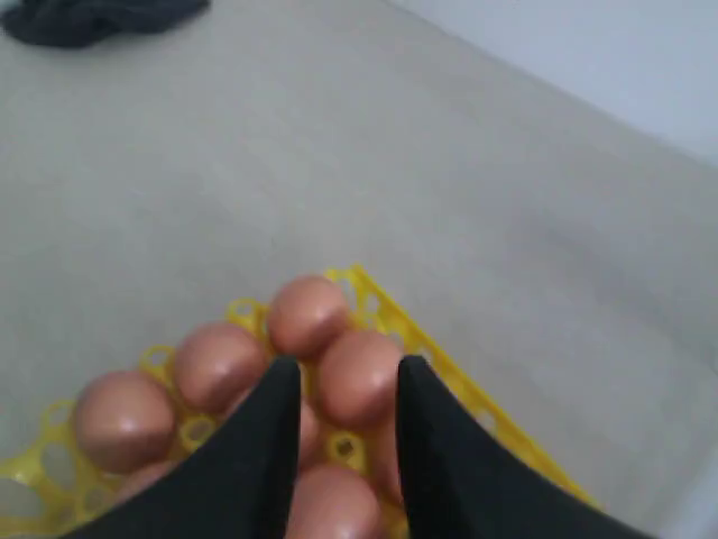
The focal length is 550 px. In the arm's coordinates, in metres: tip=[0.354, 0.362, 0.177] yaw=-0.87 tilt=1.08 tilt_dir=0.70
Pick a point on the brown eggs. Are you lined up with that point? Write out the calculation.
Brown eggs: at (305, 314)
Going straight down, the gripper lands: below the image
Error right in the image ~ -0.023 m
Error up in the image ~ 0.099 m
Image right, in the arm's axes = (cos(yaw), sin(yaw)) = (cos(-0.87), sin(-0.87)) = (0.645, -0.764)
Image up, in the arm's axes = (-sin(yaw), cos(yaw)) = (0.764, 0.645)
Move = error right * image right + error up * image up = -0.023 * (0.645, -0.764) + 0.099 * (0.764, 0.645) = (0.061, 0.081) m
New position = tip + move = (0.354, 0.362) + (0.061, 0.081) = (0.415, 0.443) m
Distance to move = sqrt(0.061**2 + 0.081**2) = 0.101 m
Lined up (within 0.02 m)? 0.101 >= 0.02, so no
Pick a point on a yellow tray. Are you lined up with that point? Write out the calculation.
Yellow tray: at (361, 279)
Going straight down, the gripper lands: below the image
Error right in the image ~ 0.007 m
Error up in the image ~ 0.172 m
Image right, in the arm's axes = (cos(yaw), sin(yaw)) = (cos(-0.87), sin(-0.87)) = (0.645, -0.764)
Image up, in the arm's axes = (-sin(yaw), cos(yaw)) = (0.764, 0.645)
Move = error right * image right + error up * image up = 0.007 * (0.645, -0.764) + 0.172 * (0.764, 0.645) = (0.136, 0.106) m
New position = tip + move = (0.354, 0.362) + (0.136, 0.106) = (0.490, 0.468) m
Distance to move = sqrt(0.136**2 + 0.106**2) = 0.172 m
Lined up (within 0.02 m)? 0.172 >= 0.02, so no
